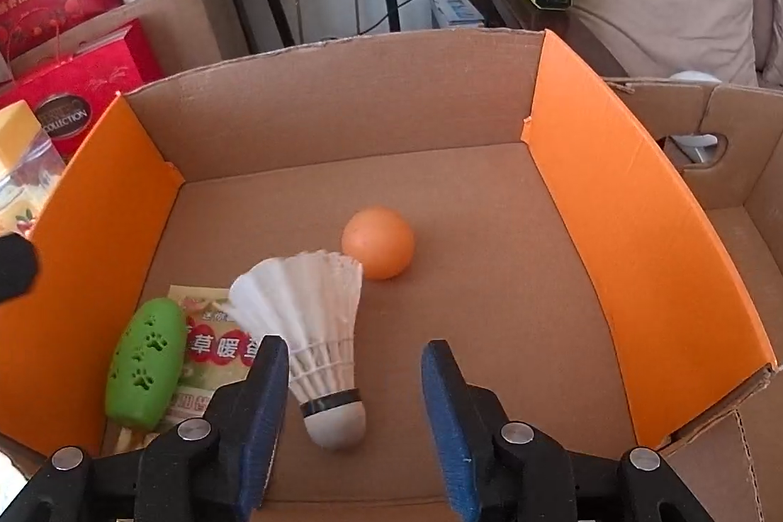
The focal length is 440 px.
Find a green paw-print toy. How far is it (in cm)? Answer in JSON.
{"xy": [144, 364], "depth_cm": 19.0}
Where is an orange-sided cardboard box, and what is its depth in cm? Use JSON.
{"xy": [635, 219], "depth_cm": 17.3}
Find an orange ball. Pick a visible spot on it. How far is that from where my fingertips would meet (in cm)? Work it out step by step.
Where the fingertips would meet: pixel (357, 356), depth ≈ 12.9 cm
Orange ball: pixel (380, 241), depth ≈ 22.4 cm
Ahead = object depth - fingertip depth = 22.4 - 12.9 = 9.5 cm
Right of the fingertips ≈ 1.3 cm
Down from the fingertips ≈ -3.3 cm
Distance = √(ahead² + right² + down²) = √(9.5² + 1.3² + (-3.3)²) = 10.1 cm
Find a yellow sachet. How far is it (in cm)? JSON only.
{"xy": [207, 323], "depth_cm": 23.5}
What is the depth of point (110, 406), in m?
0.18
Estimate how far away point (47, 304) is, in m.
0.18
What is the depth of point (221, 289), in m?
0.25
